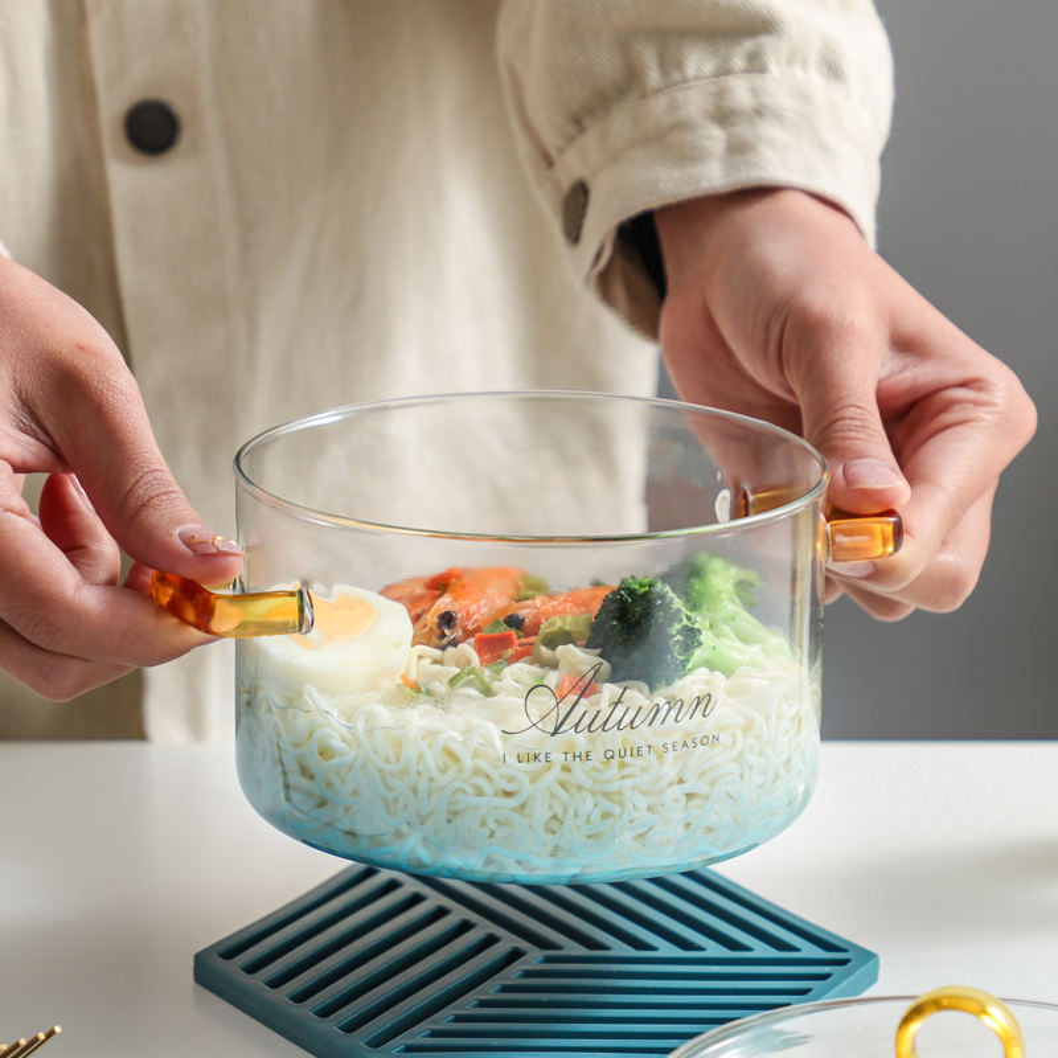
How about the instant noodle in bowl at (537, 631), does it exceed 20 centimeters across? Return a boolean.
false
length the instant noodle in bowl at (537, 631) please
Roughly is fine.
around 20 centimeters
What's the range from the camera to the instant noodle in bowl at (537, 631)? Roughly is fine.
59 centimeters.
